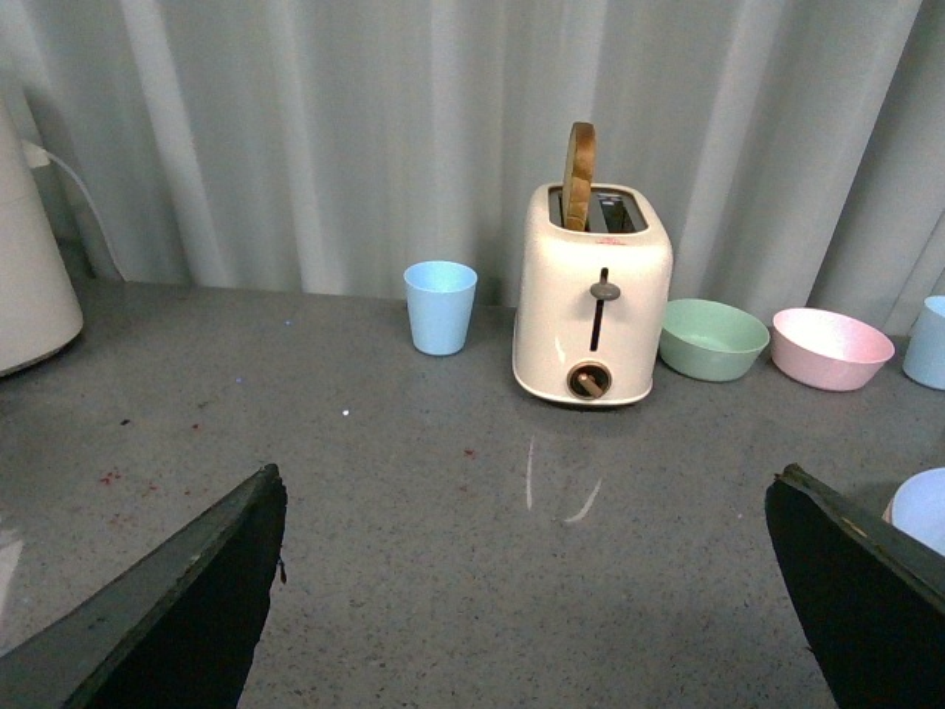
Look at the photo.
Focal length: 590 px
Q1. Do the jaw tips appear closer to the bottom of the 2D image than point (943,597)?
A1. no

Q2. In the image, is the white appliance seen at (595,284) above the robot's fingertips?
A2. yes

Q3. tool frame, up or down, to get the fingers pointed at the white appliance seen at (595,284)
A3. down

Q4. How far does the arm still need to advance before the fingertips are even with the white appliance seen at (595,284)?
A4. 367 millimetres

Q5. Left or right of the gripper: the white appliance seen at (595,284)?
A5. right

